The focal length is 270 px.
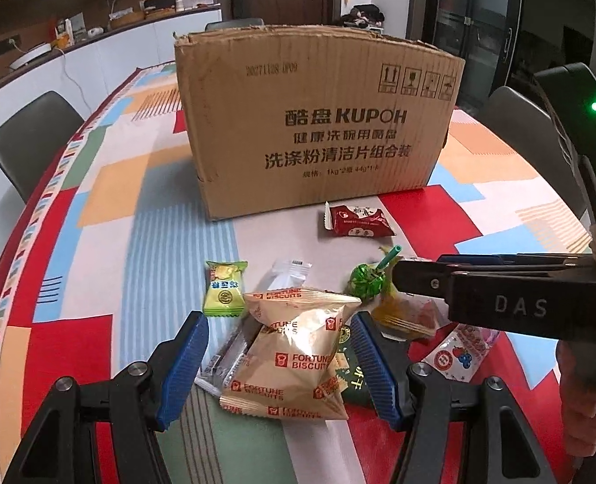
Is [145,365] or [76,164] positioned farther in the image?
[76,164]

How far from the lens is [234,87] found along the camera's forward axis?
144 millimetres

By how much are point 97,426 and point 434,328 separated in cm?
23.2

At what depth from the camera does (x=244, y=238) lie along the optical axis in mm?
218

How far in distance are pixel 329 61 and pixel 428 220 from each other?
0.560 feet

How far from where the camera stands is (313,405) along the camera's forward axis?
113 mm

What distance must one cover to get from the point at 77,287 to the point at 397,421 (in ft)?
0.802

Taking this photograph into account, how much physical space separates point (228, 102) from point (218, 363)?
0.158 metres

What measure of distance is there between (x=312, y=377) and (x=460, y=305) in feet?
0.231

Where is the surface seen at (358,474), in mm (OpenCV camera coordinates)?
(37, 129, 108)

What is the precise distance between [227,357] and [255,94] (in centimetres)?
15.9

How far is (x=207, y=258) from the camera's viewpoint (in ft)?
0.661

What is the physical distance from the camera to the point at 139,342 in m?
0.153

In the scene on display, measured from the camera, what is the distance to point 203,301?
0.174 metres

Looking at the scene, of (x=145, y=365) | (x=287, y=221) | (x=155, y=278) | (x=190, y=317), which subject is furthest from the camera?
(x=287, y=221)

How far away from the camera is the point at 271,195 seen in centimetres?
22.0

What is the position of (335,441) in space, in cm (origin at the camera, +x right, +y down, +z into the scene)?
(2.3, 11.2, 12.2)

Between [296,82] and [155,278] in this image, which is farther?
[155,278]

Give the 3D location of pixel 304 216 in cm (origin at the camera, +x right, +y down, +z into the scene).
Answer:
(0.6, -2.2, 23.6)

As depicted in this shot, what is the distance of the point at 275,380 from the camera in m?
0.114

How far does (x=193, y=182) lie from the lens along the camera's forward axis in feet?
0.874

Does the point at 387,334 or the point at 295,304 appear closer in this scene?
the point at 295,304

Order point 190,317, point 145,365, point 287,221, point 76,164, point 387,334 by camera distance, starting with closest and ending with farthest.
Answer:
point 145,365
point 190,317
point 387,334
point 287,221
point 76,164
